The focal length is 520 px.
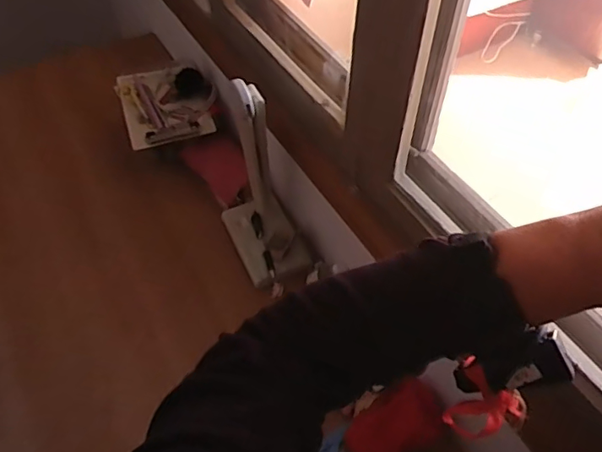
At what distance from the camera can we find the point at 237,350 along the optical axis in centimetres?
33.9

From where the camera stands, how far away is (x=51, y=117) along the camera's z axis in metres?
1.373

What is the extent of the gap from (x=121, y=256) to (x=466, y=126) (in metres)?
2.203

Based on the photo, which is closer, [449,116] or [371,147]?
[371,147]

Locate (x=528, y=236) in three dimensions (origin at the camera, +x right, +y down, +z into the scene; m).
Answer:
(0.138, 0.006, 0.311)

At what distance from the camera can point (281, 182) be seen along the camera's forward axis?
837 millimetres

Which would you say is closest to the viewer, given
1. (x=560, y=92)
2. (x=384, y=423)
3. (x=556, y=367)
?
(x=556, y=367)

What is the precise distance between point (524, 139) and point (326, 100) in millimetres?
2192

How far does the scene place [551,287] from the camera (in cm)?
30.0

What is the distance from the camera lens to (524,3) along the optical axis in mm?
2533

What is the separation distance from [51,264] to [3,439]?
0.268 metres

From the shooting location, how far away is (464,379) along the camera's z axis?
1.152 feet

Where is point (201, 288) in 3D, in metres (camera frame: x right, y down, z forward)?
(-0.163, 0.103, 0.876)

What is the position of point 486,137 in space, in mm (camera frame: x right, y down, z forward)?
(964, -460, 2665)

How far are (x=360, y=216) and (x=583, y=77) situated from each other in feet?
7.410

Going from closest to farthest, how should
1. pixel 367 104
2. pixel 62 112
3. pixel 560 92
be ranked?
pixel 367 104, pixel 62 112, pixel 560 92

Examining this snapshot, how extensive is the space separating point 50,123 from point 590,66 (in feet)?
7.621

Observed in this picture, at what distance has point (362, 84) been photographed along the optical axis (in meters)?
0.578

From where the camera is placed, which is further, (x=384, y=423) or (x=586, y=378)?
(x=384, y=423)

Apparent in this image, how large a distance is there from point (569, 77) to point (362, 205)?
2.231 metres

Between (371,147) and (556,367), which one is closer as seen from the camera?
(556,367)

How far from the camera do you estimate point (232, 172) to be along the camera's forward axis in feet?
3.085

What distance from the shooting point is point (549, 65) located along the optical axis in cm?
248.6
